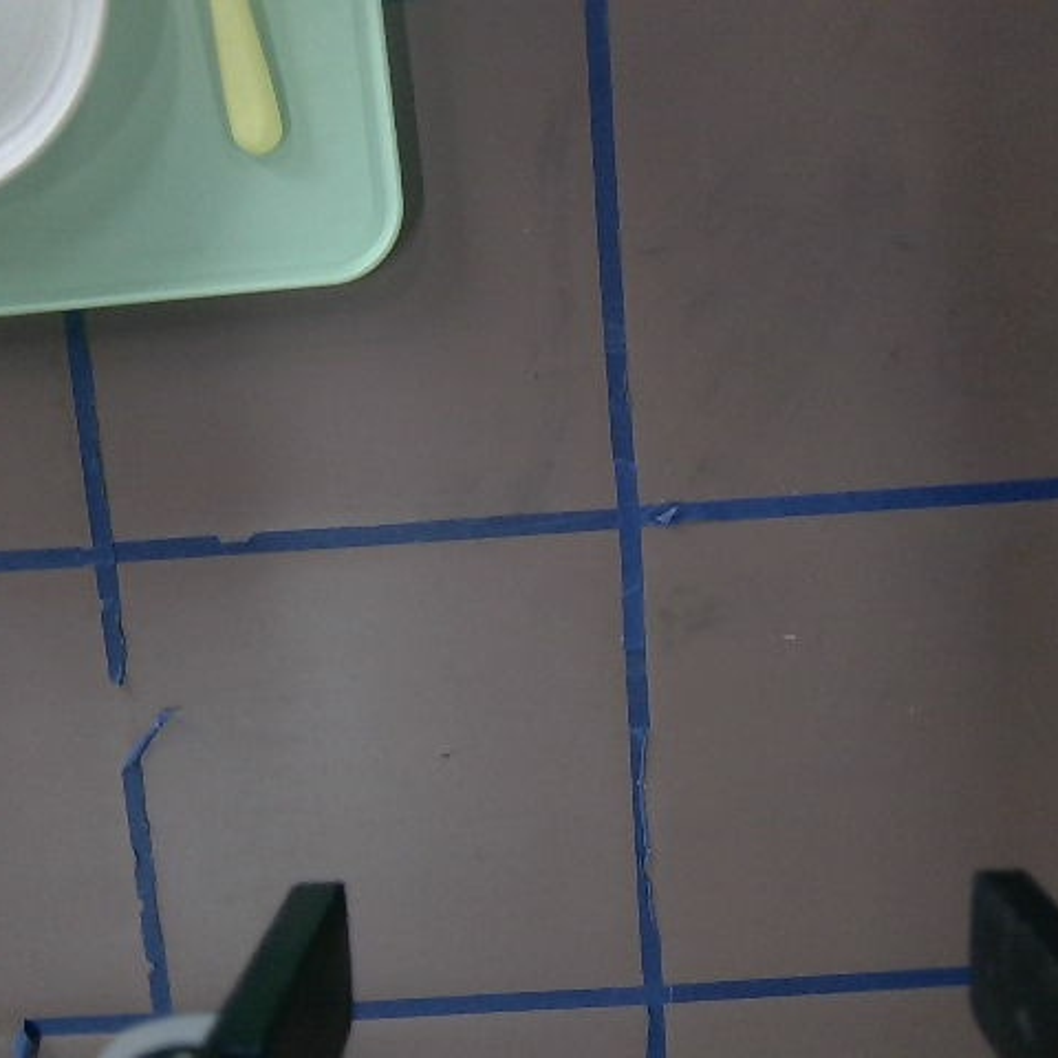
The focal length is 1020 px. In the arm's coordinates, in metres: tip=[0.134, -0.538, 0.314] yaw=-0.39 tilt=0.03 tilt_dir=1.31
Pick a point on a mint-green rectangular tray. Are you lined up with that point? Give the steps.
Mint-green rectangular tray: at (144, 208)
Spot straight below the gripper: (612, 606)
Offset right in the image ≈ -0.204 m
Offset up in the image ≈ 0.183 m
Image right, in the arm's axes = (cos(yaw), sin(yaw)) = (cos(-0.39), sin(-0.39)) = (0.925, -0.380)
Image up, in the arm's axes = (-sin(yaw), cos(yaw)) = (0.380, 0.925)
Move = offset right × image right + offset up × image up = -0.204 × (0.925, -0.380) + 0.183 × (0.380, 0.925) = (-0.119, 0.247) m
Goal = tip + move = (0.134, -0.538) + (-0.119, 0.247) = (0.015, -0.291) m
Length of the move = √((-0.119)² + 0.247²) = 0.274 m
Lined up (within 0.02 m)? 0.274 ≥ 0.02, so no
